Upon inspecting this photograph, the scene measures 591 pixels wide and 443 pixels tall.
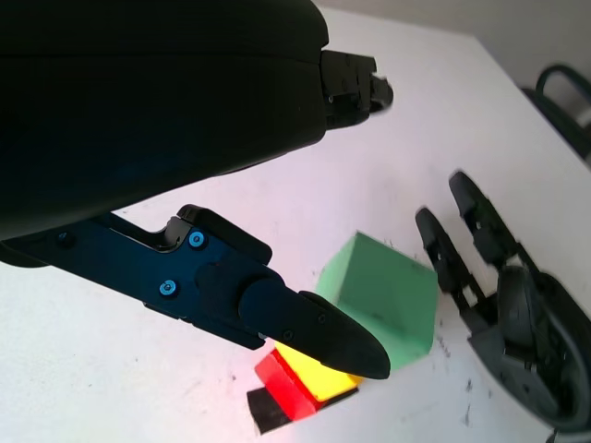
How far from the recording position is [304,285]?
0.31 m

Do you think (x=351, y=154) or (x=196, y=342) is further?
(x=351, y=154)

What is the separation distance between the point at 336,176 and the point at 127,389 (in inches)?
10.19

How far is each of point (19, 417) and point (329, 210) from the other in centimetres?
27.2

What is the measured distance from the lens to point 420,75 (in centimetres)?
51.6

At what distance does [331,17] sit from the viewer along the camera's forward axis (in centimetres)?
50.0

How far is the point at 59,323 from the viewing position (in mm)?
241

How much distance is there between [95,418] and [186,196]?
17.3cm

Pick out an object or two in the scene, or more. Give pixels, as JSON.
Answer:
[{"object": "green block", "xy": [381, 296]}]

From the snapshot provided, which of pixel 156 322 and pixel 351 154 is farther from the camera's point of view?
pixel 351 154

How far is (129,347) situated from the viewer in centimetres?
24.7

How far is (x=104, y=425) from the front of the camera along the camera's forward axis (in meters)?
0.22

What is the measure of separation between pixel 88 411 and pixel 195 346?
7.4 centimetres

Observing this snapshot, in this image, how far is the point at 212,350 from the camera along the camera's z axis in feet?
0.86

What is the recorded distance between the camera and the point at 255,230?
0.32 m

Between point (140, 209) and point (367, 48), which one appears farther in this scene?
point (367, 48)

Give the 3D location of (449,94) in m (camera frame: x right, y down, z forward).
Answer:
(0.223, -0.179, 0.520)

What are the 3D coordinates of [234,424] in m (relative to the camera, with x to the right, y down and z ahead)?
(-0.041, 0.140, 0.245)
